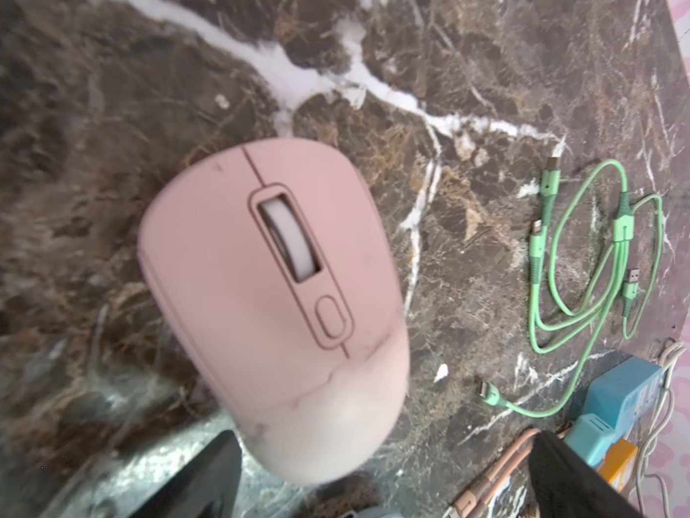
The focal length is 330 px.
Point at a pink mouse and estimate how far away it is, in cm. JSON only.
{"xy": [266, 261], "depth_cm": 7.5}
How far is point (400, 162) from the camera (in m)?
0.13
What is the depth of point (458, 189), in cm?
15.4
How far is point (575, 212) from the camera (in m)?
0.24
